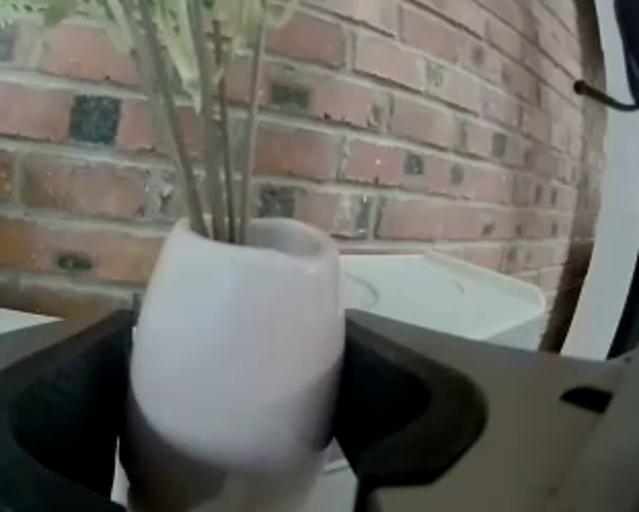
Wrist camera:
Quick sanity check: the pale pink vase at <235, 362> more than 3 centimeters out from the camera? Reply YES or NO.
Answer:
YES.
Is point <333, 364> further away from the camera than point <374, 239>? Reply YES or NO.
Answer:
NO.
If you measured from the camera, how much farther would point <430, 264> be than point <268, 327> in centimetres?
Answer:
Around 27.7 centimeters.
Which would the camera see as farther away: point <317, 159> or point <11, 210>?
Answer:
Point <317, 159>.
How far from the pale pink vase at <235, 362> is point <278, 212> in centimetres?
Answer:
Around 24.4 centimeters.
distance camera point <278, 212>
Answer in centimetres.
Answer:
Around 29.9 centimeters.
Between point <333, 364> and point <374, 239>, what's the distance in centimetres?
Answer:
Around 30.1 centimeters.
